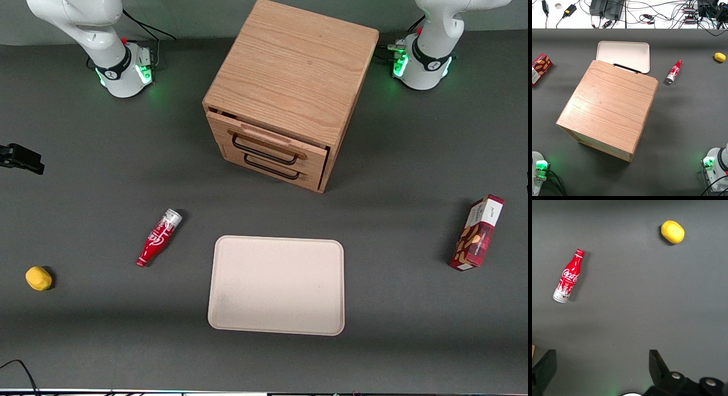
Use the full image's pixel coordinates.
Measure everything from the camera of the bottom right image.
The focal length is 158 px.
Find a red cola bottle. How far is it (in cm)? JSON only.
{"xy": [568, 276], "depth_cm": 52.9}
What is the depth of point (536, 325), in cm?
61.4
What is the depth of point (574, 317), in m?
0.607
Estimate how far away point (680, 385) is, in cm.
8.7
